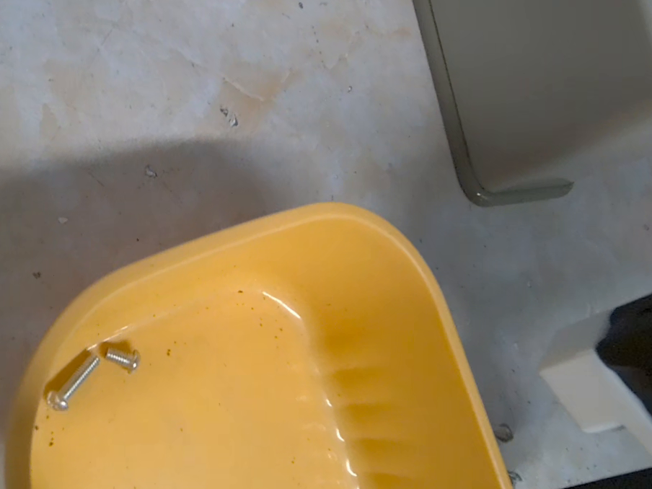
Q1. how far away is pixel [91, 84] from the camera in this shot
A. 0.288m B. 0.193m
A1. B

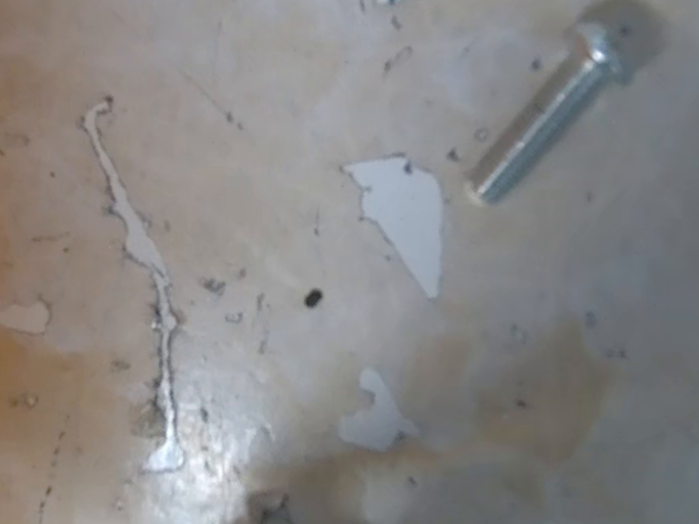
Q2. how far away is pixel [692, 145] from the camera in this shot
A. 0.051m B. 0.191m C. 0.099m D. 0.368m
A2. C

